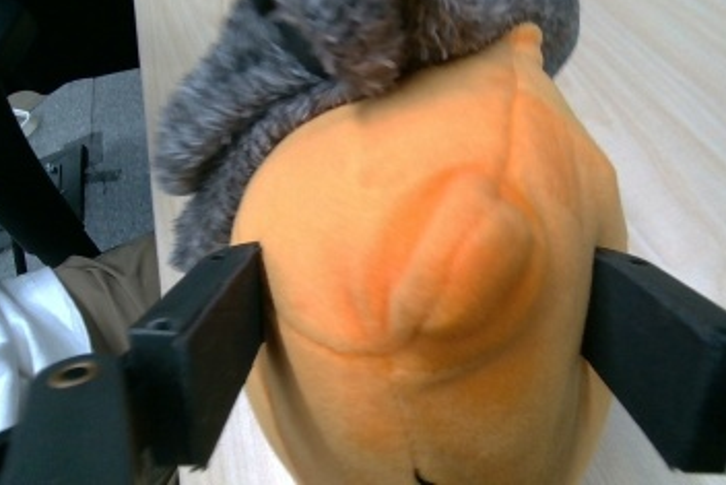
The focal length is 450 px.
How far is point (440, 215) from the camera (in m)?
0.07
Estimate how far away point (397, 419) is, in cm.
7.6
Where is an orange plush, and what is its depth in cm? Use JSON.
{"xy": [432, 211], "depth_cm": 7.1}
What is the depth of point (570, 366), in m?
0.09
